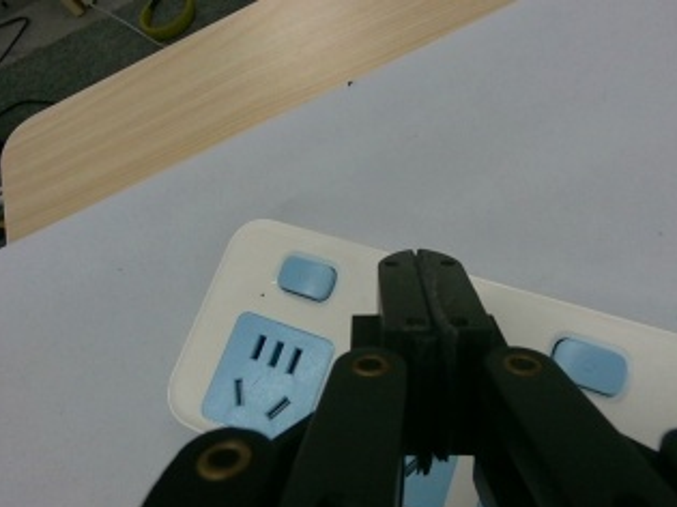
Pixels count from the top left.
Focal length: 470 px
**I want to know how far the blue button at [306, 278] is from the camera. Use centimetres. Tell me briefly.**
Looking through the camera, the blue button at [306, 278] is about 14.4cm away.

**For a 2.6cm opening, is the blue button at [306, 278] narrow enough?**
Yep.

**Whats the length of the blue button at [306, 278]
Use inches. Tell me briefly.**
The true length of the blue button at [306, 278], not its pixel size, is 0.7in.

